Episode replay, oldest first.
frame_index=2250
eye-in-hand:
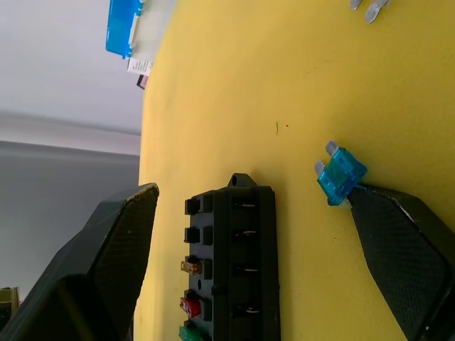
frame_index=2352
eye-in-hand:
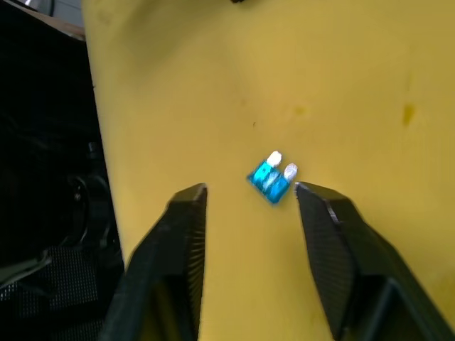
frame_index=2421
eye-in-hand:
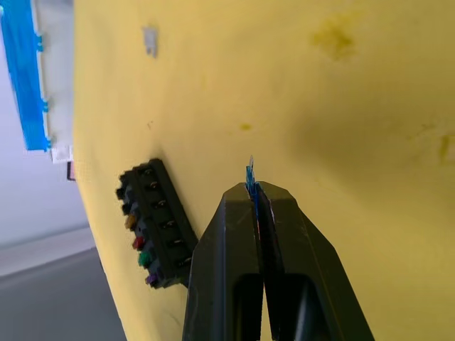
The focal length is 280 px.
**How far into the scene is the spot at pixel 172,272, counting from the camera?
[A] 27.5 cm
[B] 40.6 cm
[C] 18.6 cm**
C

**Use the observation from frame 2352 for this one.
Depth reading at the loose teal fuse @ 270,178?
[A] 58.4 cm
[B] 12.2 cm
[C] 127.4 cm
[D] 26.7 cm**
B

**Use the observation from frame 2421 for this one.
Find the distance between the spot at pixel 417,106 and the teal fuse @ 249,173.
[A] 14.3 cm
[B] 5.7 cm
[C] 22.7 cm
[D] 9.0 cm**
B

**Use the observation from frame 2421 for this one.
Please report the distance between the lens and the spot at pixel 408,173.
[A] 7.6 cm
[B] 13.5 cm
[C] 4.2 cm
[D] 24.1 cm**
A

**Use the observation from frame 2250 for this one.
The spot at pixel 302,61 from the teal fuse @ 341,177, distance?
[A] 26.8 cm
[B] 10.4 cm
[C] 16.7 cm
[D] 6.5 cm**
D

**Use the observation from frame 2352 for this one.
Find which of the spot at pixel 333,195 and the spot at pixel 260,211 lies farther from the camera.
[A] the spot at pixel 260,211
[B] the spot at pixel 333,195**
A

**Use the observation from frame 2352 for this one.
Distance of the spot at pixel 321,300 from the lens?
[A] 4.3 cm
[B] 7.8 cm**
B

